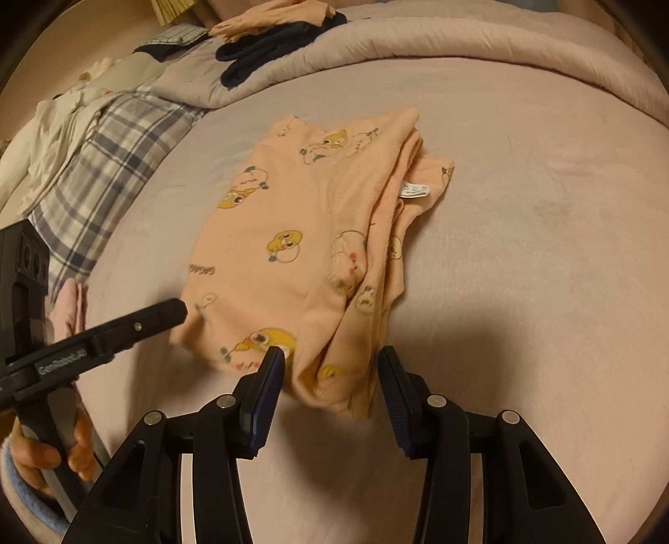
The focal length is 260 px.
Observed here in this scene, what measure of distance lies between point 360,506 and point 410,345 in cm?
8.6

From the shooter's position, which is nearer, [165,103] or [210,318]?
[210,318]

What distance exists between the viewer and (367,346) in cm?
9.9

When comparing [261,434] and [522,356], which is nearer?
[261,434]

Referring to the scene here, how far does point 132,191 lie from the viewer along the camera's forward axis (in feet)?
1.441

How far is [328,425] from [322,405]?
0.028 metres

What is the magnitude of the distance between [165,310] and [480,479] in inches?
7.00

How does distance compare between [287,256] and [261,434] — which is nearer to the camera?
[261,434]

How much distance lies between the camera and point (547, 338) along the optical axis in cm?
9.6

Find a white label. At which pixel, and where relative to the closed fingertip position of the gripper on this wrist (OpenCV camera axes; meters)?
[414,191], offset (0.041, -0.086, -0.006)

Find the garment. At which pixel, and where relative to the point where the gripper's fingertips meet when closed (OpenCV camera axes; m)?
(301, 234), offset (-0.019, -0.066, 0.012)

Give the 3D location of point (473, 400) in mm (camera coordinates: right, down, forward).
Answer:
(64, 51, 99)

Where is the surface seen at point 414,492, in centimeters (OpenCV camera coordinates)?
(3.7, 9.4, 8.8)

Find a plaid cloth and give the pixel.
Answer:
(104, 167)

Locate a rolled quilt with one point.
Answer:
(459,45)

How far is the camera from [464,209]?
14.4 cm

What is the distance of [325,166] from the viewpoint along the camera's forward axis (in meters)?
0.159

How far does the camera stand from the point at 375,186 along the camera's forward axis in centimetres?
11.3

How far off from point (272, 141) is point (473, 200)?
16.8cm

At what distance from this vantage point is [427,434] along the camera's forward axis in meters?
0.065

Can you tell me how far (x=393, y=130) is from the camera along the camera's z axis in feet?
0.429
